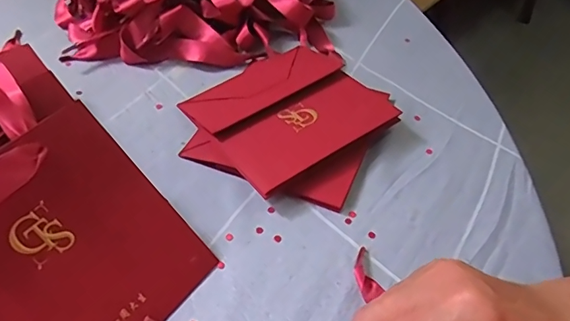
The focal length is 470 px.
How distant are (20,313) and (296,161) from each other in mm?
200

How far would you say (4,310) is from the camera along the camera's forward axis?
9.65 inches

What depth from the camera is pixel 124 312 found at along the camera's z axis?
280 millimetres

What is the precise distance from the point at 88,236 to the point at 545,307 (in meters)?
0.25

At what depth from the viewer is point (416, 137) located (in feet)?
1.34

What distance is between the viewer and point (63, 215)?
275 mm

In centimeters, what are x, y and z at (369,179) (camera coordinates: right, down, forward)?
(6.7, 1.5, 37.4)

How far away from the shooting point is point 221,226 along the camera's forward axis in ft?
1.11

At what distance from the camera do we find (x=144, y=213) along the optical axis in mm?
300

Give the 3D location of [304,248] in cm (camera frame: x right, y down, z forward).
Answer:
(1.4, 6.1, 33.0)

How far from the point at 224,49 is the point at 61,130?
205 mm

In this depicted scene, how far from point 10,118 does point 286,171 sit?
180mm

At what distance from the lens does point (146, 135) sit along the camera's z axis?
39.8cm

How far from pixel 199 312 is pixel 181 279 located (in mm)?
24

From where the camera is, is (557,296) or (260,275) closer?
(557,296)

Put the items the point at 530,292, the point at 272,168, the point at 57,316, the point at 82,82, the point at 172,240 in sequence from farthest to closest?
the point at 82,82 → the point at 272,168 → the point at 172,240 → the point at 57,316 → the point at 530,292

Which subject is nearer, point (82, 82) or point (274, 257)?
point (274, 257)

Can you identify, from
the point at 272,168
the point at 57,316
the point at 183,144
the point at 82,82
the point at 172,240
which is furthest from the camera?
the point at 82,82

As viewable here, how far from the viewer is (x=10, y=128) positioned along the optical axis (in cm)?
27.6

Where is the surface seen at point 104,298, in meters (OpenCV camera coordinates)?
(-0.106, 0.081, 0.276)

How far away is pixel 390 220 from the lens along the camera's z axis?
349mm

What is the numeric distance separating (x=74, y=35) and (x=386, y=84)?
12.57 inches

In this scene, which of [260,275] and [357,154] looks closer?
[260,275]
